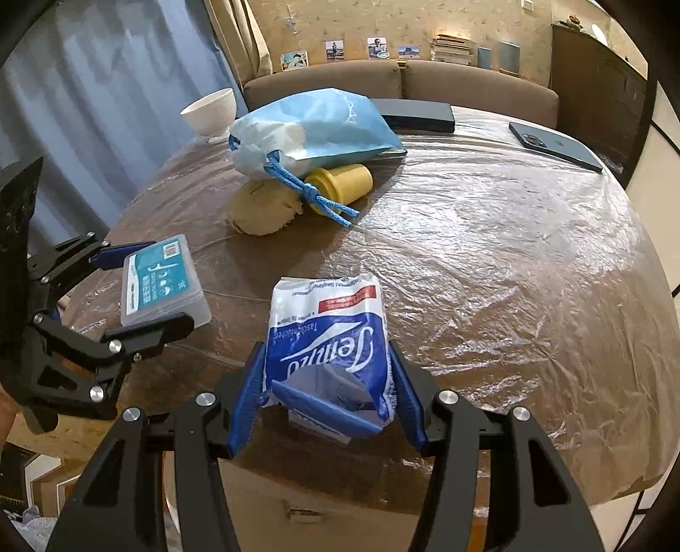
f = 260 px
Query: Depth reading at the point at <489, 212> in millimeters? Return JSON.
Result: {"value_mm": 179}
Query: Give me the depth of the point at <508, 99>. (in millimeters) Return JSON.
Result: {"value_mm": 955}
Query: is the bench at <489, 263> nearer to camera compared to the crinkly tissue pack at <327, 336>
Return JSON.
Result: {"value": false}
Query: Which of the two, the point at <365, 260> or the point at <270, 148>, is further from the camera? Return JSON.
Result: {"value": "point at <365, 260>"}
Query: What's the camera depth reading for the point at <260, 371> in millimeters? Return JSON.
Result: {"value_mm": 102}
Query: Can you tell how far the point at <237, 252> is from the camera in millimeters? Return JSON.
Result: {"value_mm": 204}
Query: Distance from the bench at <489, 263> to the crinkly tissue pack at <327, 336> in millimeters? Return JSON.
Result: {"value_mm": 126}
Query: What's the depth to the point at <288, 111> in millimeters? Return JSON.
Result: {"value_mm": 164}
